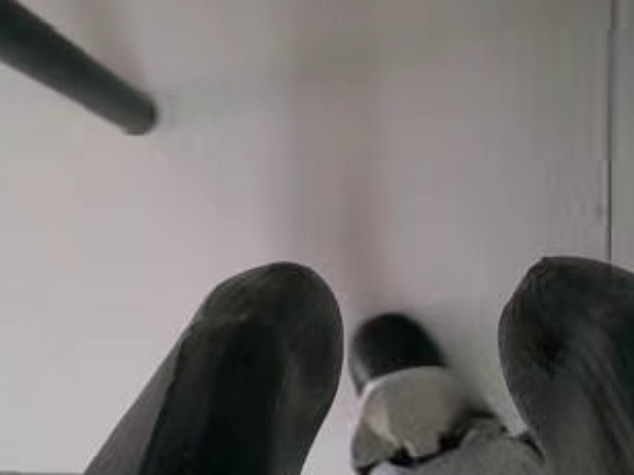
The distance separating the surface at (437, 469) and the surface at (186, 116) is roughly 481 mm.
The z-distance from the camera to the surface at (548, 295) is 89 mm.
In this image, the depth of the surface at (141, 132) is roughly 669 mm.
